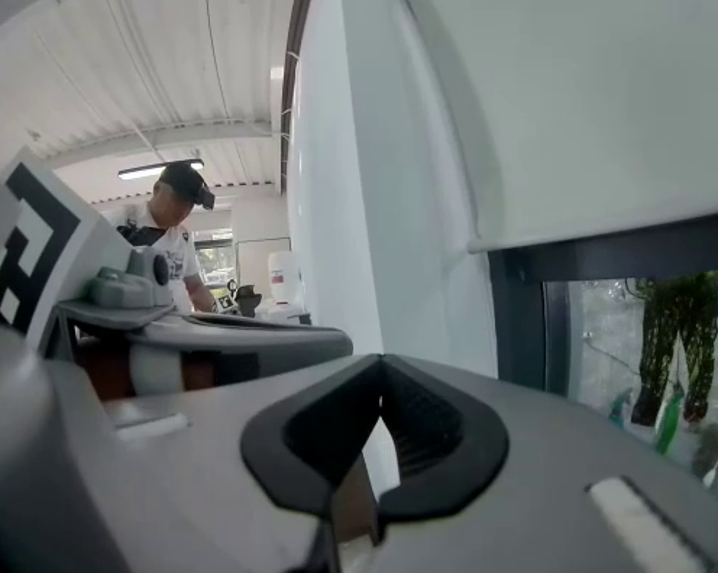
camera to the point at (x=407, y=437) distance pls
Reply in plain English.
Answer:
From where the picture was taken, the point at (x=407, y=437) is about 9.6 centimeters away.
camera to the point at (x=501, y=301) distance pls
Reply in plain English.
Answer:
From where the picture was taken, the point at (x=501, y=301) is about 34.1 centimeters away.
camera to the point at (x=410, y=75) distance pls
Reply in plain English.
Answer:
From where the picture was taken, the point at (x=410, y=75) is about 29.0 centimeters away.
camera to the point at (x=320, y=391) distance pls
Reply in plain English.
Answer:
From where the picture was taken, the point at (x=320, y=391) is about 8.1 centimeters away.
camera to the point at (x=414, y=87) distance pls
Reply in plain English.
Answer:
From where the picture was taken, the point at (x=414, y=87) is about 29.4 centimeters away.
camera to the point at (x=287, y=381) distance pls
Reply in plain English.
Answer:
From where the picture was taken, the point at (x=287, y=381) is about 8.6 centimeters away.
